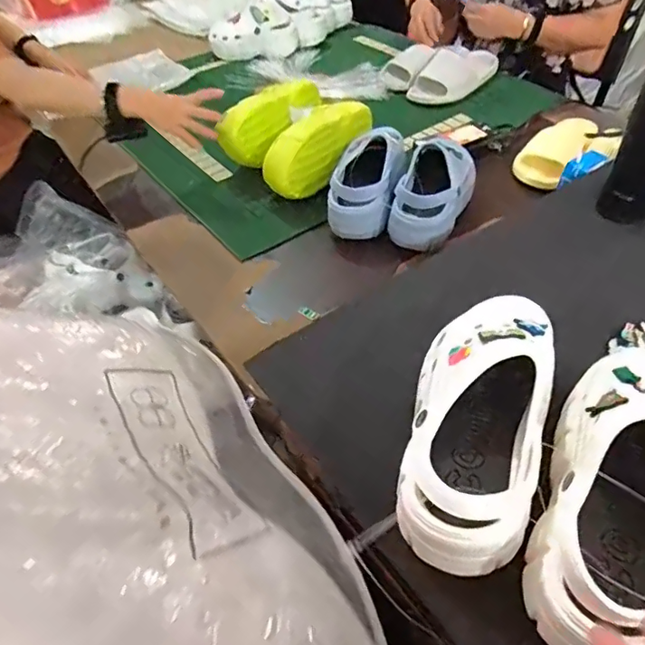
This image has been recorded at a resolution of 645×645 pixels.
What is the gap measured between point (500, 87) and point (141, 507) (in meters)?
1.241

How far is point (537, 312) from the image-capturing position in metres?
0.478

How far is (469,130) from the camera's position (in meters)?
1.027

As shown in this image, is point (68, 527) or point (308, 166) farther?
point (308, 166)

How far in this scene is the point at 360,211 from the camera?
2.660 feet

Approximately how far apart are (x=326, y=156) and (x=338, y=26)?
798 mm

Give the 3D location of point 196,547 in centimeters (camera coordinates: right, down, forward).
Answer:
(-6.0, 10.8, 24.8)

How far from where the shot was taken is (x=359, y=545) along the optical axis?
0.309 m

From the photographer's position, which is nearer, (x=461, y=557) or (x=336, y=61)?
(x=461, y=557)

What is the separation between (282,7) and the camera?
1.329 m

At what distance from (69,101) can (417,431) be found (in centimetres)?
100.0

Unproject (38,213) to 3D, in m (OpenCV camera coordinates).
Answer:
(-0.483, -0.186, 0.888)

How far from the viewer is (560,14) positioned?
1.226m

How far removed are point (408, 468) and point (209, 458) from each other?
0.156 m

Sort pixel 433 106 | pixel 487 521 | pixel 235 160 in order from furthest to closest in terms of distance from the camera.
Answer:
pixel 433 106 > pixel 235 160 > pixel 487 521

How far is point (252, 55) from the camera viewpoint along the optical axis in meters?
1.365

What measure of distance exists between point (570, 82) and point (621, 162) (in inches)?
39.16

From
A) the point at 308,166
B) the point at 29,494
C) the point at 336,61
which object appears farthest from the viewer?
the point at 336,61

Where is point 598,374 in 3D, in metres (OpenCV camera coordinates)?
(0.229, 0.044, 0.430)

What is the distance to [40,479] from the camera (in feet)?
0.725

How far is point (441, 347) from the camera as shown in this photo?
0.464m

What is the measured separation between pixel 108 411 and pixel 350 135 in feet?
2.535

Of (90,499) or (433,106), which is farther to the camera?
(433,106)
